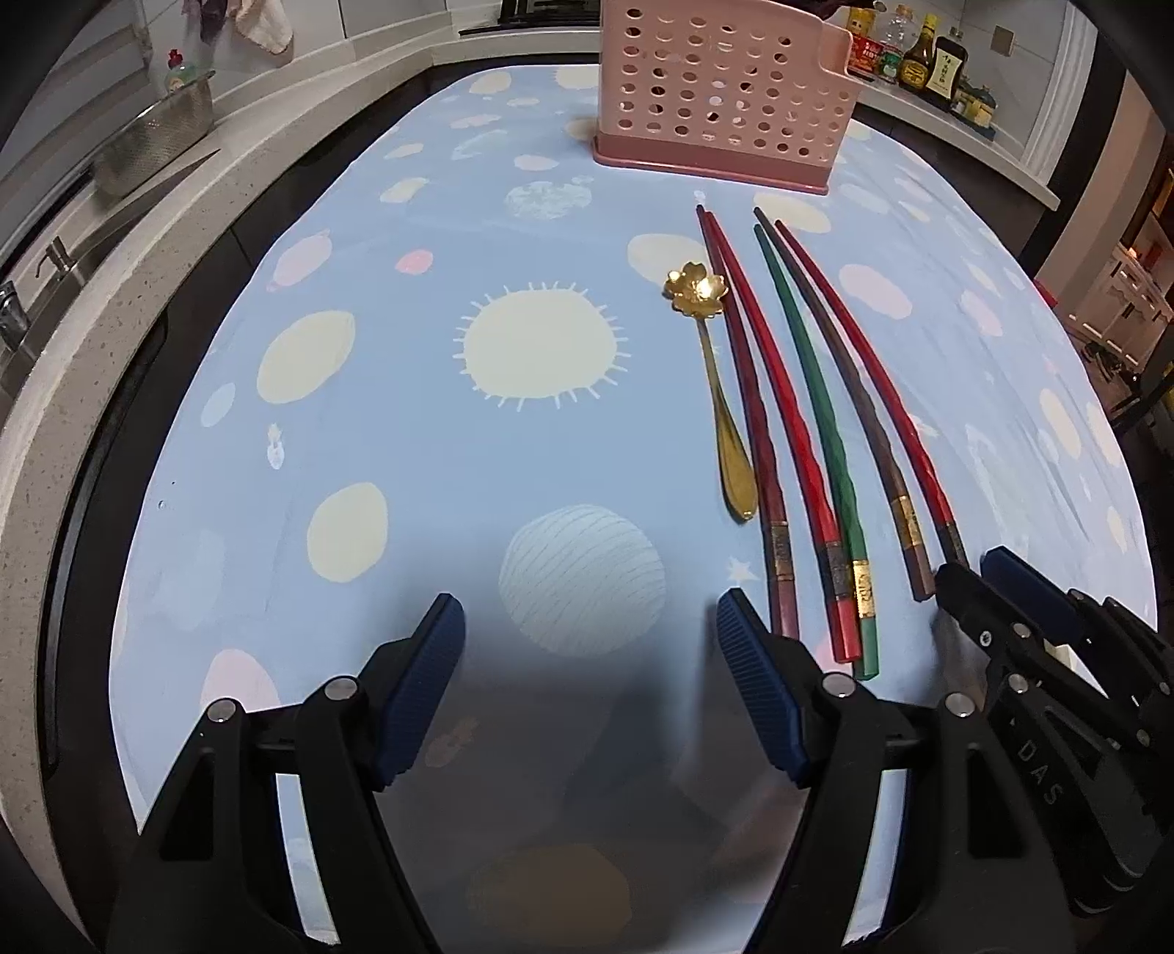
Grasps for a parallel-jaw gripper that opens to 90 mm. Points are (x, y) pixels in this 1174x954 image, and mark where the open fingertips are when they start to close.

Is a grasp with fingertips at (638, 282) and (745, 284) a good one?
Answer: Yes

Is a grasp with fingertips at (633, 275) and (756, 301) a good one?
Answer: Yes

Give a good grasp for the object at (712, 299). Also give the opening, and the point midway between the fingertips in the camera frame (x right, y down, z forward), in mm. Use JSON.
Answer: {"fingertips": [[643, 277], [745, 306]], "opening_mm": 48, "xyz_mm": [49, -84, 188]}

